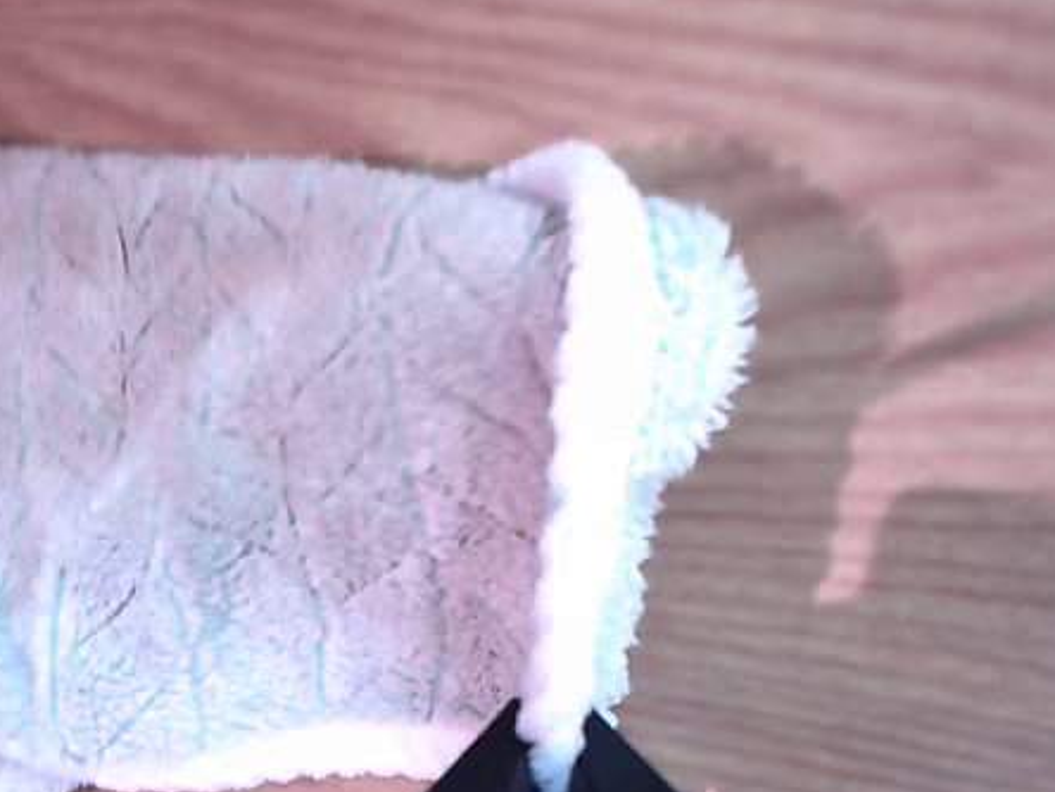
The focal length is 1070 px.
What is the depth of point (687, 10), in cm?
15.2
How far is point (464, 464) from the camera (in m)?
0.152
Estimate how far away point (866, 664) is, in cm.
13.9
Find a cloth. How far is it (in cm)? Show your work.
Pixel: (231, 457)
Edges: (250, 785), (257, 160)
Size in pixels = √((257 - 250)² + (785 - 160)²) = 625 px
Actual size ≈ 10.1 cm
Depth = focal length · actual size / size in pixels = 1070 · 10.1 / 625 = 17.3 cm
